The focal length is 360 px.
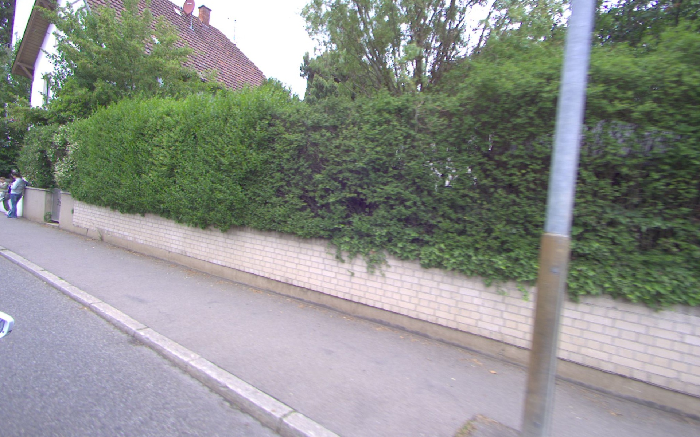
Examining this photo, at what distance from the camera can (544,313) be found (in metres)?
3.73

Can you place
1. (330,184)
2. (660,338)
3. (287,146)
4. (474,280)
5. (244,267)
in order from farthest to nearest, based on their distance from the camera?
1. (244,267)
2. (287,146)
3. (330,184)
4. (474,280)
5. (660,338)

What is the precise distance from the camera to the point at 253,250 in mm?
6198

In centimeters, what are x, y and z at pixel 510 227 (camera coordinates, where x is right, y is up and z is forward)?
(170, 1, 387)

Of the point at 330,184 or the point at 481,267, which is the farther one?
the point at 330,184

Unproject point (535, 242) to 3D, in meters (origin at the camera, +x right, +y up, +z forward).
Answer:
(1.95, -0.14, 3.81)

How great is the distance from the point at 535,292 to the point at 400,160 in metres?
2.12

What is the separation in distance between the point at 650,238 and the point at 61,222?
1364 cm

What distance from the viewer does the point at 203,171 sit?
640cm

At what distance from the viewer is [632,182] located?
4049 mm

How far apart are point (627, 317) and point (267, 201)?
5039mm

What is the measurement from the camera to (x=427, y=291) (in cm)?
449

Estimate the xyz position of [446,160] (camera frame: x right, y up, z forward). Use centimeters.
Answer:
(109, 75, 412)

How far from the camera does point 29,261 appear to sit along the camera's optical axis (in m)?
6.21

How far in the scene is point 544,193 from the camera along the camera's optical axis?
148 inches

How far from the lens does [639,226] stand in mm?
3465

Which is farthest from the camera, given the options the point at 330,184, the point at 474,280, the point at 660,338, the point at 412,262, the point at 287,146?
the point at 287,146

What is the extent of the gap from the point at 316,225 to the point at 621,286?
3645 millimetres

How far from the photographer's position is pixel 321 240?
5406 millimetres

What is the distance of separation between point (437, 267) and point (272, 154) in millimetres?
3086

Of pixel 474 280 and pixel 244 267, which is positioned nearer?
pixel 474 280

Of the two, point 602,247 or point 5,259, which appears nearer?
point 602,247

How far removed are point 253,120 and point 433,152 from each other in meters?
3.03
